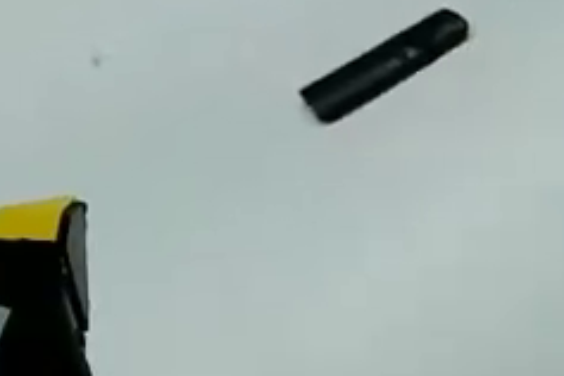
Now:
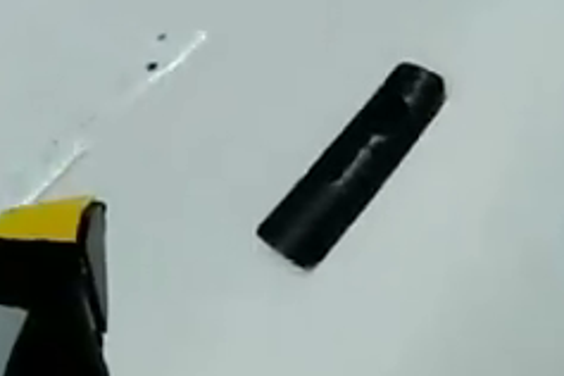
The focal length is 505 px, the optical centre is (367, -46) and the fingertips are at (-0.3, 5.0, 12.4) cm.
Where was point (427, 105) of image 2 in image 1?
[452, 39]
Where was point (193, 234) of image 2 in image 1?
[250, 91]
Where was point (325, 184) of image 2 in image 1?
[360, 71]
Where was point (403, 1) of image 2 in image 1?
out of view
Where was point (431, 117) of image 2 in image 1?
[454, 47]
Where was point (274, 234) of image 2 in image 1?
[313, 96]
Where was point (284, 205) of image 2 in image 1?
[325, 80]
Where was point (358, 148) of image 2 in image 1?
[392, 56]
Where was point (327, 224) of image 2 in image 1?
[354, 98]
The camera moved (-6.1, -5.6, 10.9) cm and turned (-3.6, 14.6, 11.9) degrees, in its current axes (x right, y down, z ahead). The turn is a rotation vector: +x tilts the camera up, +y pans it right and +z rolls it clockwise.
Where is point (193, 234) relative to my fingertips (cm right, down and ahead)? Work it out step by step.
Same point in image 1: (250, 91)
Lens distortion: too large to triangulate
Estimated depth ≈ 26.2 cm
Right of the camera ≈ -10.6 cm
Down from the camera ≈ 17.1 cm
From the fingertips = (right, down, depth) - fingertips = (-10.6, 17.1, 26.2) - (-0.3, 5.0, 12.4) = (-10.3, 12.1, 13.8) cm
Would closing now pinch that exact spot? no
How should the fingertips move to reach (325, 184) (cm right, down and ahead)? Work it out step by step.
Same point in image 1: (360, 71)
Lens distortion: too large to triangulate
Estimated depth ≈ 26.7 cm
Right of the camera ≈ -2.4 cm
Down from the camera ≈ 13.1 cm
From the fingertips = (right, down, depth) - fingertips = (-2.4, 13.1, 26.7) - (-0.3, 5.0, 12.4) = (-2.1, 8.1, 14.3) cm
Would closing now pinch that exact spot? no
